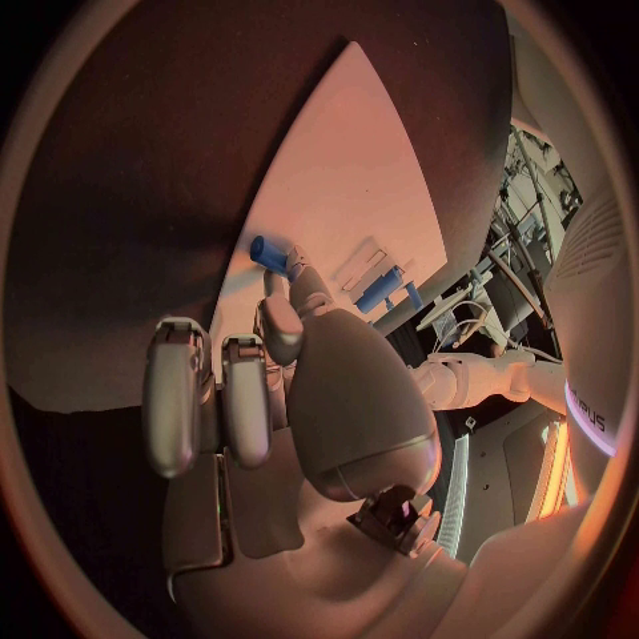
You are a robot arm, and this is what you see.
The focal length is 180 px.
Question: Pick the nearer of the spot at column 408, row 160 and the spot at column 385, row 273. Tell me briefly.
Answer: It's the spot at column 408, row 160.

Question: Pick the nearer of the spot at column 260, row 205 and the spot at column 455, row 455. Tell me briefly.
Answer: It's the spot at column 260, row 205.

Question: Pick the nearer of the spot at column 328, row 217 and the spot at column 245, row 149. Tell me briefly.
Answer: It's the spot at column 245, row 149.

